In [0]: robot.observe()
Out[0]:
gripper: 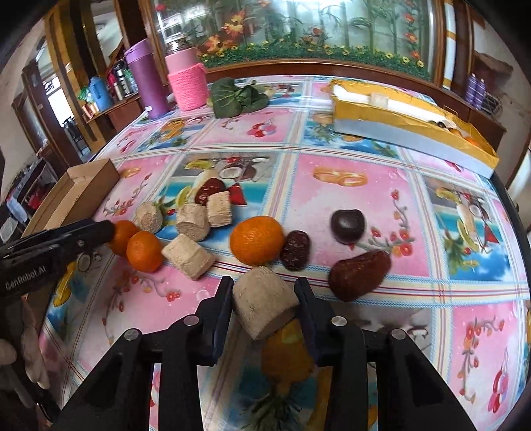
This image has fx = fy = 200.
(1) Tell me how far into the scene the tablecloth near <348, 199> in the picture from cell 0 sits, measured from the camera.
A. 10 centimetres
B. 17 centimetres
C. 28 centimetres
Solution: B.
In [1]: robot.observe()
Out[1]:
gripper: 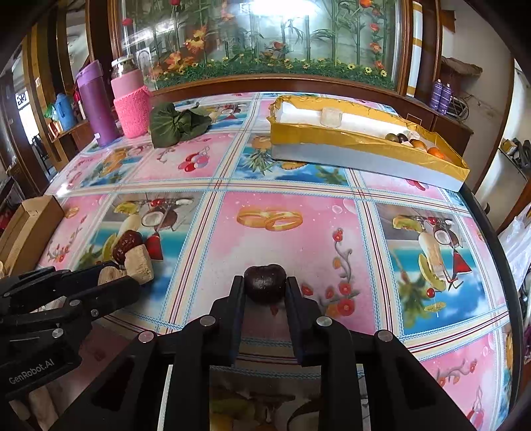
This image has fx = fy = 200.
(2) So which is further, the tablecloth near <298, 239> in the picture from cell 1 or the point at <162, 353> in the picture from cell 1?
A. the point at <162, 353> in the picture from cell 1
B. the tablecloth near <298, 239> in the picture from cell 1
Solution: B.
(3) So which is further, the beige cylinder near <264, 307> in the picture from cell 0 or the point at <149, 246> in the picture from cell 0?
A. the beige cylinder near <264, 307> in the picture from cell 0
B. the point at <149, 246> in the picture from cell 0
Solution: B.
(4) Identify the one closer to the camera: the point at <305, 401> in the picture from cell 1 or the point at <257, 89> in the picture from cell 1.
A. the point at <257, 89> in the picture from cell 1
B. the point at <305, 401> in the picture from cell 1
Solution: B.
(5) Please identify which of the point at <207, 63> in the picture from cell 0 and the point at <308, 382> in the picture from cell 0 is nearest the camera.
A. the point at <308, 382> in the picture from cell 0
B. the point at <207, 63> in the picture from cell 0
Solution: A.
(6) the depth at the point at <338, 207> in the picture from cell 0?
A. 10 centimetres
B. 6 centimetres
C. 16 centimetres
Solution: C.
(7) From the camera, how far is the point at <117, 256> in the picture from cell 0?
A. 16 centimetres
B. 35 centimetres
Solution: A.
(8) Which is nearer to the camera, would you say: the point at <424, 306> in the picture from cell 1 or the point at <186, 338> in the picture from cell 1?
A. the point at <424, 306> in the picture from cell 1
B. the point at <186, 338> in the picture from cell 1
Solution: B.
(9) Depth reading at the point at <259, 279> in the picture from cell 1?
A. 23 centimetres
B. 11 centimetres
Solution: B.
